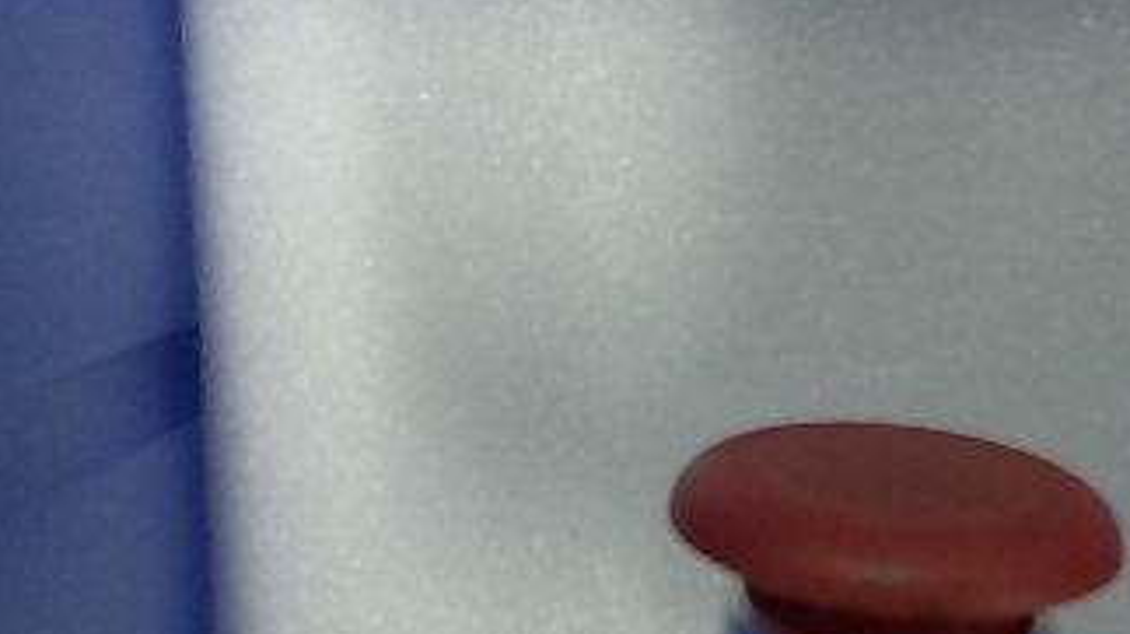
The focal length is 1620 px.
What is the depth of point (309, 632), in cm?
21.5
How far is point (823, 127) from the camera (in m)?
0.20
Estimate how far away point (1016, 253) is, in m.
0.20
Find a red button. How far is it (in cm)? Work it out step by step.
Pixel: (890, 544)
Endpoints: (690, 542), (1121, 542)
Size in the image = 1121 - 690 = 431 px
Actual size ≈ 3.9 cm
Depth = focal length × actual size / size in the image = 1620 × 3.9 / 431 = 14.7 cm
